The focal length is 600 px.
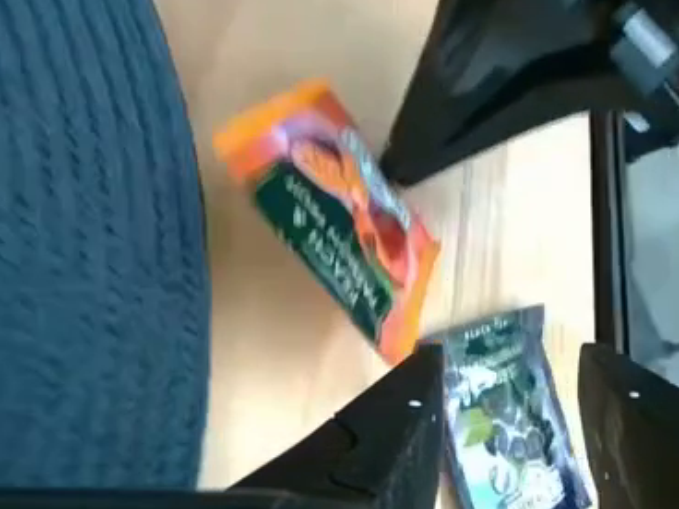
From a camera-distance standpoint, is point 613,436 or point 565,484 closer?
point 613,436

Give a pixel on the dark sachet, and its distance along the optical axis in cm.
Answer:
(512, 452), 18.0 cm

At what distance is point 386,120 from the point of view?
18.7cm

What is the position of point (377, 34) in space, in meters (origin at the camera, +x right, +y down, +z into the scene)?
(0.013, -0.071, 0.195)

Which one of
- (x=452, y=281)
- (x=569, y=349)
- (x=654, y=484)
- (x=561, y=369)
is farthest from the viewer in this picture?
(x=569, y=349)

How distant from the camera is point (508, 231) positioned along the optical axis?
217mm

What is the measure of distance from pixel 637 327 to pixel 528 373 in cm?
10.1

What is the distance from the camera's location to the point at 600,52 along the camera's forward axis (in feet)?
0.472

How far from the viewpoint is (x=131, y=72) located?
0.445 feet

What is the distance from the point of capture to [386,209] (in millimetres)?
155

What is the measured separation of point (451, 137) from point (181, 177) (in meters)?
0.075

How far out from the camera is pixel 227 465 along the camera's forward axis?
0.423 feet

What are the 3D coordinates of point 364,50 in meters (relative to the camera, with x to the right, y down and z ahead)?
(0.008, -0.064, 0.189)

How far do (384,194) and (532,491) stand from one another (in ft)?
0.350

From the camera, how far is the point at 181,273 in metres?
0.131

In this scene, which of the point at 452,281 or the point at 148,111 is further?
the point at 452,281

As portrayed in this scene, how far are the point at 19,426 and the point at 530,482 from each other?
5.60 inches

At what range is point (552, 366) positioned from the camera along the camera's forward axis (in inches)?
8.28
